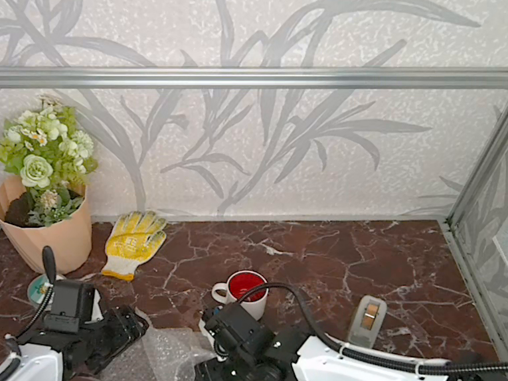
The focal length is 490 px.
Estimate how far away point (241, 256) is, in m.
1.159
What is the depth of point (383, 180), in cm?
118.9
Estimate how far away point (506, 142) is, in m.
1.054
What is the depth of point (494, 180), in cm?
112.5
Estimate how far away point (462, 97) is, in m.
1.020
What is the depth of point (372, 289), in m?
1.103
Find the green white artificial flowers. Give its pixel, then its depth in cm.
(46, 146), 96.1 cm
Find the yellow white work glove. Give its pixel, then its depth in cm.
(135, 237), 118.6 cm
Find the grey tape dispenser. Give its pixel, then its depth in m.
(368, 316), 0.995 m
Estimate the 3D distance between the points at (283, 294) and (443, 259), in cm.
40.3
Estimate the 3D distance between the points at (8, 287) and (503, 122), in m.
1.135
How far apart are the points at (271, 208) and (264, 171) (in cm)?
11.4
